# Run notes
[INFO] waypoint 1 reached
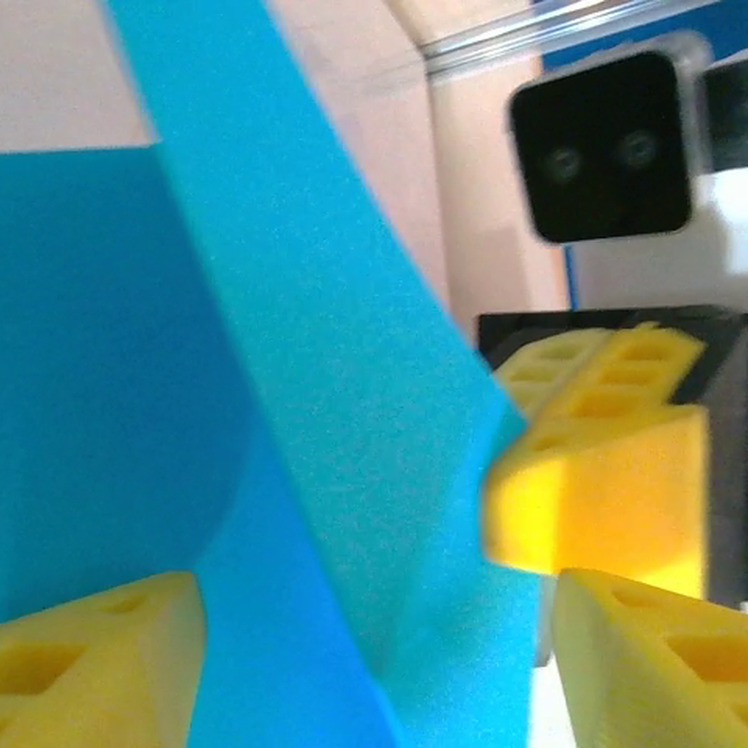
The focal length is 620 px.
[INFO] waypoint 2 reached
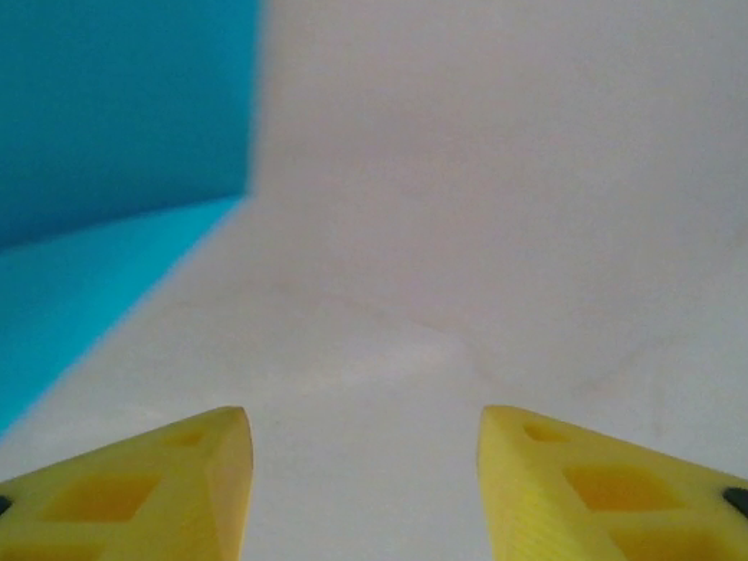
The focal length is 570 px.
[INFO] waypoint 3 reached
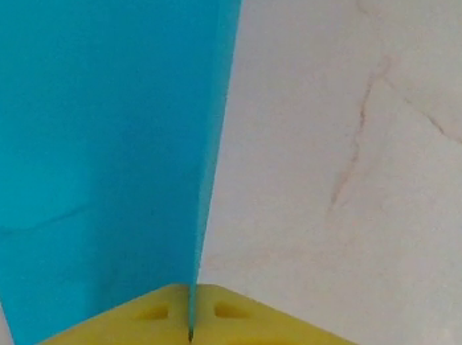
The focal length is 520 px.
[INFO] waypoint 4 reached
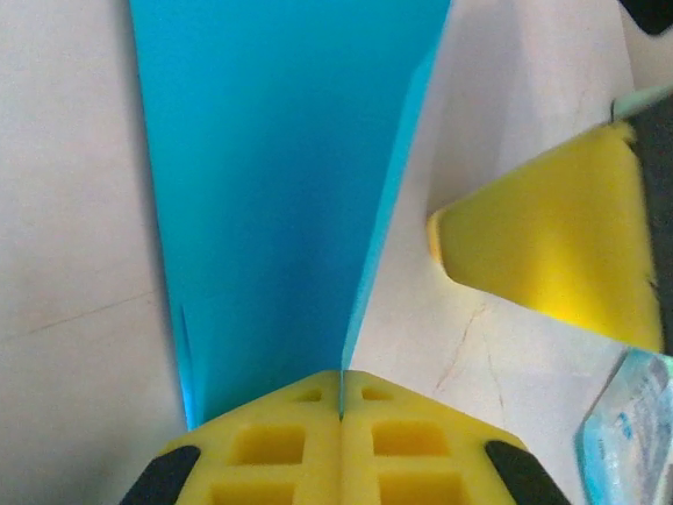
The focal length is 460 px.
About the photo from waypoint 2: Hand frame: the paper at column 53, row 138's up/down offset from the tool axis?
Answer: 36 mm up
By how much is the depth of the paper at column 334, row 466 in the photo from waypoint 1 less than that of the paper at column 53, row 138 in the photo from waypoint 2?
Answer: 44 mm
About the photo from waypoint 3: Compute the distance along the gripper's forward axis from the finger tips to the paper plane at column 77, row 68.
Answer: 44 mm
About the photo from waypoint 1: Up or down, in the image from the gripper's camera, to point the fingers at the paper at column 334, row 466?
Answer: Up
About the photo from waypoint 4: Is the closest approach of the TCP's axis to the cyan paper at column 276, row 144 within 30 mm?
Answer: No
